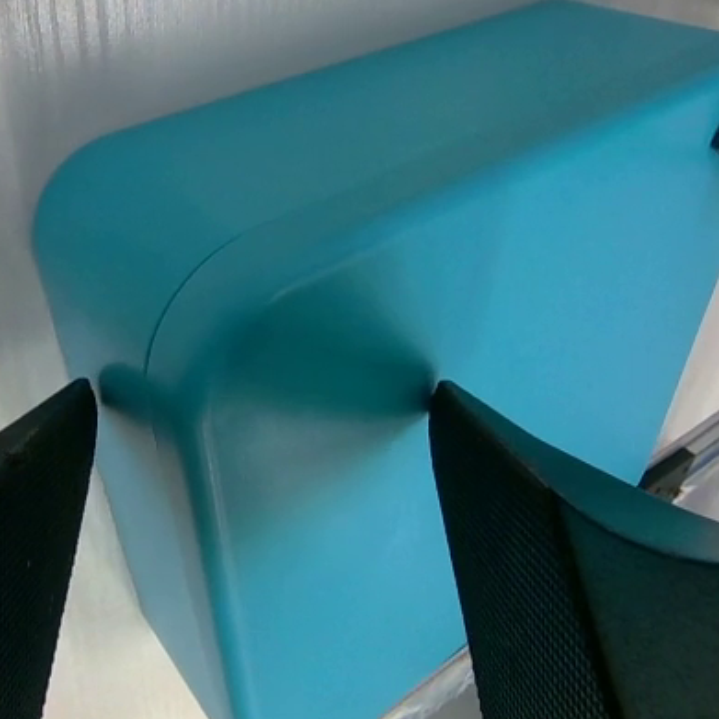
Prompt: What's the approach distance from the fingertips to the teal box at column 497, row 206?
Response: 0.016 m

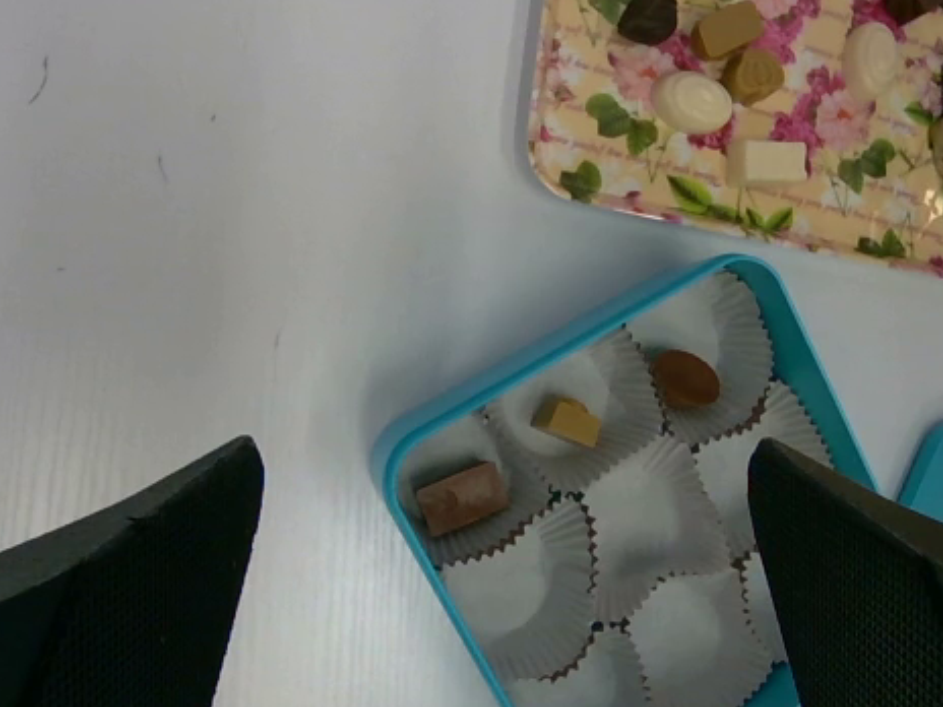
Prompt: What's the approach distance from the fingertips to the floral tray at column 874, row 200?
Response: 0.240 m

